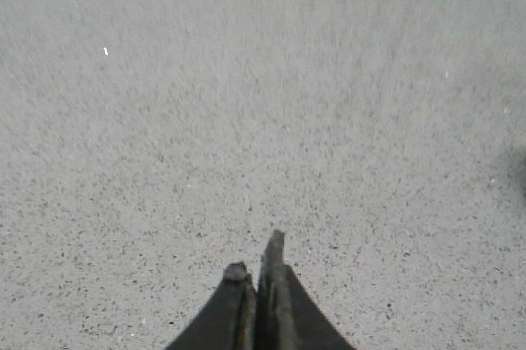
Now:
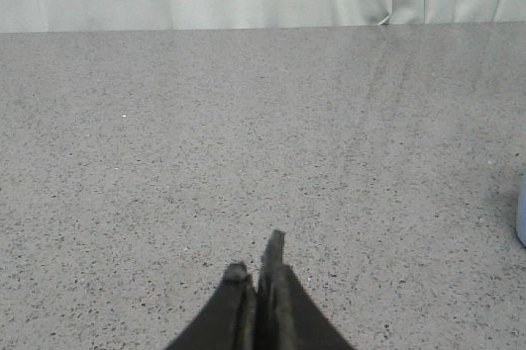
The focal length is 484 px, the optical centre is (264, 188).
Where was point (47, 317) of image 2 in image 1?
[33, 296]
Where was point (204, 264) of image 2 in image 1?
[198, 234]
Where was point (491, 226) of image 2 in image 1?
[503, 189]
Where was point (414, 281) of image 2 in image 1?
[419, 253]
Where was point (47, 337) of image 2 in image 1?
[34, 319]
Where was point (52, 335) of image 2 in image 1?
[40, 317]
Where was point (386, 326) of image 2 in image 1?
[389, 305]
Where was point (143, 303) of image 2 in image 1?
[134, 279]
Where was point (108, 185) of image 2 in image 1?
[92, 139]
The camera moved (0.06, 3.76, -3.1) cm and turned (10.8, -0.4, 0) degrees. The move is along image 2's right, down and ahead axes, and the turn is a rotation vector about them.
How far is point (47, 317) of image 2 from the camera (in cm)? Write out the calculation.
In image 1: (33, 296)
Lens distortion: small
Corrected for the turn = (33, 296) rotated by (-10.8, 0.4, 0) degrees = (23, 397)
Disparity in y = 397 - 317 = 80 px
Pixels from centre = 397 - 188 = 209 px
Depth = (focal length * move down - pixels from centre * move ahead) / disparity = (484 * 3.76 - 209 * (-3.1)) / 80 = (1819.84 - (-647.9)) / 80 = 2467.74 / 80 = 30.8 cm
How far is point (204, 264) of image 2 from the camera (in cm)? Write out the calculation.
In image 1: (198, 234)
Lens distortion: small
Corrected for the turn = (198, 234) rotated by (-10.8, 0.4, 0) degrees = (199, 329)
Disparity in y = 329 - 264 = 65 px
Pixels from centre = 329 - 188 = 141 px
Depth = (focal length * move down - pixels from centre * move ahead) / disparity = (484 * 3.76 - 141 * (-3.1)) / 65 = (1819.84 - (-437.1)) / 65 = 2256.94 / 65 = 34.7 cm
